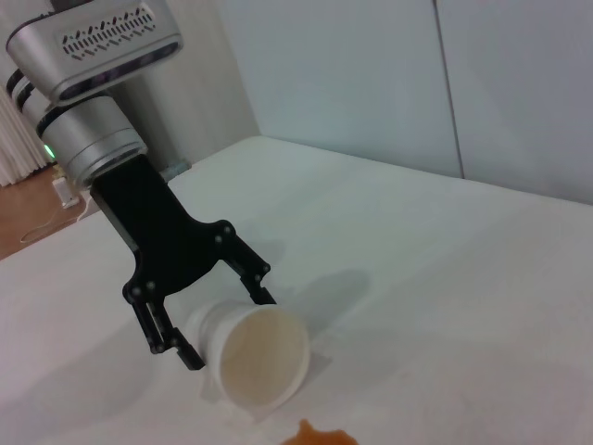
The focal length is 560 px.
I'm trying to figure out if point (310, 184) or point (271, 150) is closer to the camera. Which?

point (310, 184)

how far between point (361, 298) and point (498, 42)

approximately 10.1 inches

What's the front-to-back distance from point (405, 397) to point (361, 298), relative to the camera?

approximately 4.2 inches

Which sits further from the lens, point (267, 156) or point (467, 29)?

point (267, 156)

